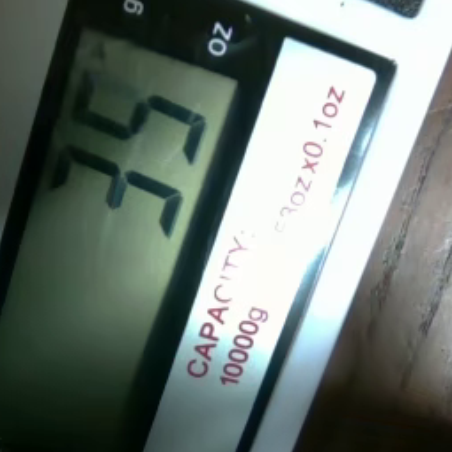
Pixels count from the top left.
How much jaw opening does the display seen at 148,103 require?
About 1.9 cm.
What would the display seen at 148,103 measure tip to tip?
About 5.3 cm.
How much is the distance from the scale seen at 16,179 to the display seen at 148,103?
About 1.8 cm.
